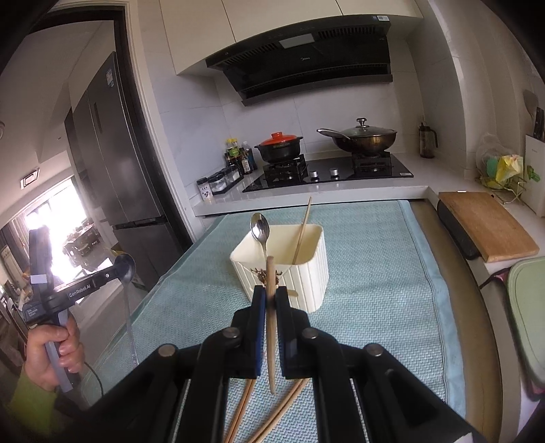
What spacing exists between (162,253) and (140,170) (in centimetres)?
54.3

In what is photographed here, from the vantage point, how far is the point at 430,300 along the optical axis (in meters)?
0.298

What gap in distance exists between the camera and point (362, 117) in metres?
0.972

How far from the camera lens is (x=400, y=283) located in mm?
357

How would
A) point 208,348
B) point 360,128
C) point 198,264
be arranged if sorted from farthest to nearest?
point 360,128
point 198,264
point 208,348

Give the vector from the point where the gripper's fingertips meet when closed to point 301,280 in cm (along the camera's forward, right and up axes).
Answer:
(20.3, 5.2, -3.7)

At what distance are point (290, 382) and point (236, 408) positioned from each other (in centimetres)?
9.5

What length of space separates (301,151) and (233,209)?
0.628 metres

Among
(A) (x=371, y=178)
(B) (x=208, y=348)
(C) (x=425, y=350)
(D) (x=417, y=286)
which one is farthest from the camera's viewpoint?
(A) (x=371, y=178)

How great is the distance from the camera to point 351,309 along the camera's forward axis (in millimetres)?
354

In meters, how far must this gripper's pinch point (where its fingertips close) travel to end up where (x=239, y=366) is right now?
0.071

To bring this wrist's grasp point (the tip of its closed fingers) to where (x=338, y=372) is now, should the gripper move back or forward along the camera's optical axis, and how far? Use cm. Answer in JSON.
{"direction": "back", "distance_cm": 8.1}

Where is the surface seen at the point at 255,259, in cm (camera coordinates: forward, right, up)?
(43.9, -2.9, -5.1)

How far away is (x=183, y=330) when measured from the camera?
1.340ft

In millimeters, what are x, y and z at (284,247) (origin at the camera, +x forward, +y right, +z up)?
(444, 32, -24)

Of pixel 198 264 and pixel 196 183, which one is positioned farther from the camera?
pixel 196 183

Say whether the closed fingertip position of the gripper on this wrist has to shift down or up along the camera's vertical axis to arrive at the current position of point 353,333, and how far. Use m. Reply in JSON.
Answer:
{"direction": "down", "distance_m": 0.130}

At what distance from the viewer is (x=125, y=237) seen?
4.358ft

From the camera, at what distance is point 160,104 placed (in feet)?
2.413

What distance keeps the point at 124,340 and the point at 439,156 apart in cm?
147.1

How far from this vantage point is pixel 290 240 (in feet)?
1.440

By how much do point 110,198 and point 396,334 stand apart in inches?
65.64

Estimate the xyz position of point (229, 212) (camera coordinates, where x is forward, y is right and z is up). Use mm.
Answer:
(918, -180, 102)

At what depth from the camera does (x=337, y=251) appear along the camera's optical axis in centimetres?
51.2

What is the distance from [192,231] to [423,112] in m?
1.452

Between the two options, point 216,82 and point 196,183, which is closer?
point 196,183

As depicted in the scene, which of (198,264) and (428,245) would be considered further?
(198,264)
